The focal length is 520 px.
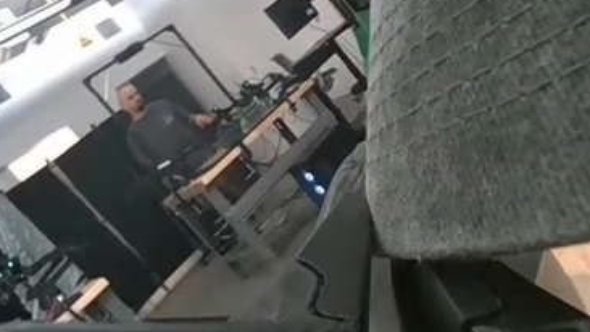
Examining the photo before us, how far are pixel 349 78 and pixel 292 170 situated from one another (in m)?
1.427

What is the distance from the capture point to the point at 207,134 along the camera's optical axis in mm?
3566

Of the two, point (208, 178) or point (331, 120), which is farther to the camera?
point (331, 120)

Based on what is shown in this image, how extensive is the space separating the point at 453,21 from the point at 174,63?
4142 mm

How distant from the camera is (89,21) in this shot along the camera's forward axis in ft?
13.076

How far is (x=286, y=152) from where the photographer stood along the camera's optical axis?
3641 mm

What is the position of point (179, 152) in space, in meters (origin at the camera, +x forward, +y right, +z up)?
(3.519, -0.754, 0.096)

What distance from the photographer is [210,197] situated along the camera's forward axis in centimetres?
322.1

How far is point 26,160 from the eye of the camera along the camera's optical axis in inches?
142.88

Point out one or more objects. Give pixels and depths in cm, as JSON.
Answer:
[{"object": "dark hat", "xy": [589, 28], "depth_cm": 6.4}]

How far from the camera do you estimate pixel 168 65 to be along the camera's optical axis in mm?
4013

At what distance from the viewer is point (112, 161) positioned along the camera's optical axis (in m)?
3.644

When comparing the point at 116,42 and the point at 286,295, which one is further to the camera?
the point at 116,42

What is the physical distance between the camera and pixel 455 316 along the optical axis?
2.47 inches

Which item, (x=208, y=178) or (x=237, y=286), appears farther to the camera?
(x=237, y=286)

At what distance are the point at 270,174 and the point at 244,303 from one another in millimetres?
816

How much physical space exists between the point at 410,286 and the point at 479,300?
0.021 metres

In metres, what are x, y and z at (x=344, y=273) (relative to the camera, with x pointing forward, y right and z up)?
(0.071, 0.007, -0.014)
